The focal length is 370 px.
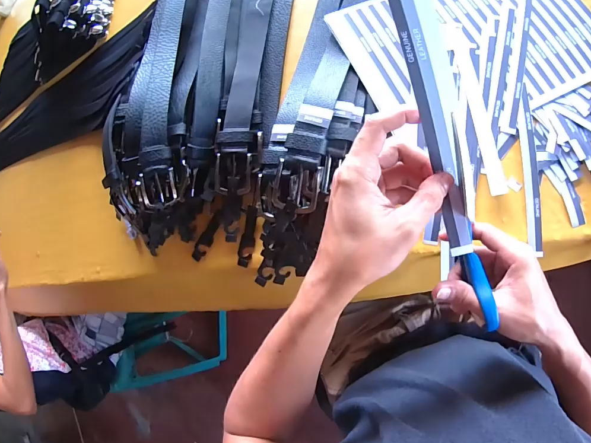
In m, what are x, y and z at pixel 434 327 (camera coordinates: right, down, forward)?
(0.203, 0.157, 0.496)

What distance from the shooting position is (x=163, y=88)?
0.450 metres

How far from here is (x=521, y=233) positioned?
1.157 feet

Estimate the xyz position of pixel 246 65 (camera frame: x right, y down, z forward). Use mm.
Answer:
(-75, -207, 457)

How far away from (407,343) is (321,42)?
0.431 meters

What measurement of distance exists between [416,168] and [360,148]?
0.176 feet

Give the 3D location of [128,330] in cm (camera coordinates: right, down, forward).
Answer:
(-50.4, 29.6, 96.2)

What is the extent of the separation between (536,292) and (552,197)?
166 millimetres

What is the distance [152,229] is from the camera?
51.3cm

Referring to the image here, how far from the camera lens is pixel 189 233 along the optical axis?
516mm

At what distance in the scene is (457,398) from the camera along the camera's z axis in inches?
11.54

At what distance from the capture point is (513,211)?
356 mm

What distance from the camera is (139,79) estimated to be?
1.531 ft

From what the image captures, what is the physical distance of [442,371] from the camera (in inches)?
13.97

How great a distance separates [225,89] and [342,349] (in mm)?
419

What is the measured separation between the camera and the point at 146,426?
1.579 meters
